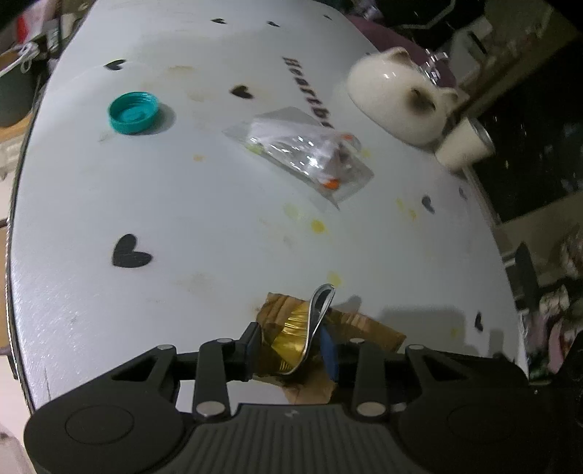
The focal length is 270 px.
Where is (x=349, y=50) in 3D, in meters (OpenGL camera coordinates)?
(0.124, 0.460, -0.432)

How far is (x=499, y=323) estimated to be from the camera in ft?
1.15

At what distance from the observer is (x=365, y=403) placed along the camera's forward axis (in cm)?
6.2

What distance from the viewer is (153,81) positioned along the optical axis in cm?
21.6

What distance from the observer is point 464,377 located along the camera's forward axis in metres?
0.07

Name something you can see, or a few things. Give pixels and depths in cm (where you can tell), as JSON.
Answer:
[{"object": "clear plastic bag", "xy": [298, 149]}, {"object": "white table", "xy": [182, 189], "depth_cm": 19.8}]

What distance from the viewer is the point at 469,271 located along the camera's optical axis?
0.34 m

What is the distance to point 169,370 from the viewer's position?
0.262ft

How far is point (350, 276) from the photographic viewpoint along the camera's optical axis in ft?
0.79

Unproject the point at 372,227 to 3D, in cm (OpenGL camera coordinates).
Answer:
(8.5, 4.1, -27.3)

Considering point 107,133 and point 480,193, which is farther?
point 480,193

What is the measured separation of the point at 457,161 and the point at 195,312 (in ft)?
1.50

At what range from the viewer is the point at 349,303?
232mm

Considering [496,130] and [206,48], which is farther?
[496,130]

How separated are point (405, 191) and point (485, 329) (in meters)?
0.24

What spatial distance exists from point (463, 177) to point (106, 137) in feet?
1.88

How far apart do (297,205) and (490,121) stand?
2507 millimetres

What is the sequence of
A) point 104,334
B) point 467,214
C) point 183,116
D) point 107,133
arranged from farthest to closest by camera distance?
point 467,214 → point 183,116 → point 107,133 → point 104,334
